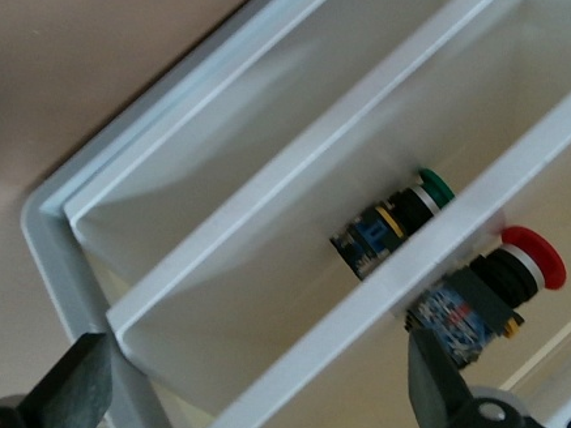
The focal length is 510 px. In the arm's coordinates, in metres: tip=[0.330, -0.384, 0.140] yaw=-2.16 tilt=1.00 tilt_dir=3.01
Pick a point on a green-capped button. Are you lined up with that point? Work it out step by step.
Green-capped button: at (395, 218)
Spot straight below the gripper: (91, 76)
Offset right in the picture ≈ 0.104 m
Offset up in the picture ≈ -0.081 m
Picture right, in the arm's axes = (cos(yaw), sin(yaw)) = (cos(-2.16), sin(-2.16)) = (-0.556, -0.831)
Picture up, in the arm's axes = (-sin(yaw), cos(yaw)) = (0.831, -0.556)
Move = offset right × picture right + offset up × picture up = 0.104 × (-0.556, -0.831) + (-0.081) × (0.831, -0.556) = (-0.125, -0.041) m
Goal = tip + move = (0.330, -0.384) + (-0.125, -0.041) = (0.205, -0.425) m
Length of the move = √((-0.125)² + (-0.041)²) = 0.132 m
Lined up (within 0.02 m)? 0.132 ≥ 0.02, so no
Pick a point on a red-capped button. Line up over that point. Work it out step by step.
Red-capped button: at (522, 255)
Spot straight below the gripper: (91, 76)
Offset right in the picture ≈ 0.133 m
Offset up in the picture ≈ -0.065 m
Picture right, in the arm's axes = (cos(yaw), sin(yaw)) = (cos(-2.16), sin(-2.16)) = (-0.556, -0.831)
Picture up, in the arm's axes = (-sin(yaw), cos(yaw)) = (0.831, -0.556)
Move = offset right × picture right + offset up × picture up = 0.133 × (-0.556, -0.831) + (-0.065) × (0.831, -0.556) = (-0.128, -0.074) m
Goal = tip + move = (0.330, -0.384) + (-0.128, -0.074) = (0.202, -0.458) m
Length of the move = √((-0.128)² + (-0.074)²) = 0.148 m
Lined up already (within 0.02 m)? 0.148 ≥ 0.02, so no
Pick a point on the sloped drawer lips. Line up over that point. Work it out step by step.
Sloped drawer lips: at (320, 338)
Spot straight below the gripper: (91, 76)
Offset right in the picture ≈ 0.019 m
Offset up in the picture ≈ -0.017 m
Picture right, in the arm's axes = (cos(yaw), sin(yaw)) = (cos(-2.16), sin(-2.16)) = (-0.556, -0.831)
Picture up, in the arm's axes = (-sin(yaw), cos(yaw)) = (0.831, -0.556)
Move = offset right × picture right + offset up × picture up = 0.019 × (-0.556, -0.831) + (-0.017) × (0.831, -0.556) = (-0.025, -0.006) m
Goal = tip + move = (0.330, -0.384) + (-0.025, -0.006) = (0.305, -0.390) m
Length of the move = √((-0.025)² + (-0.006)²) = 0.026 m
Lined up already (within 0.02 m)? 0.026 ≥ 0.02, so no
